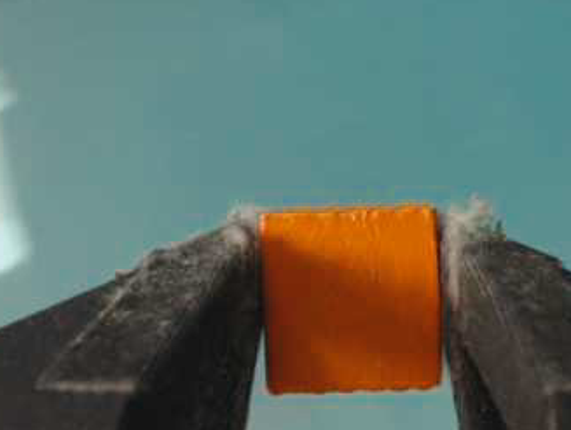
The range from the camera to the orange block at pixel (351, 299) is 138 mm.
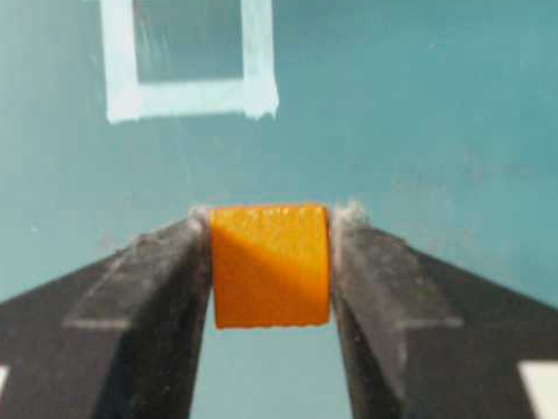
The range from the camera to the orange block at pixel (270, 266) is 141 mm.
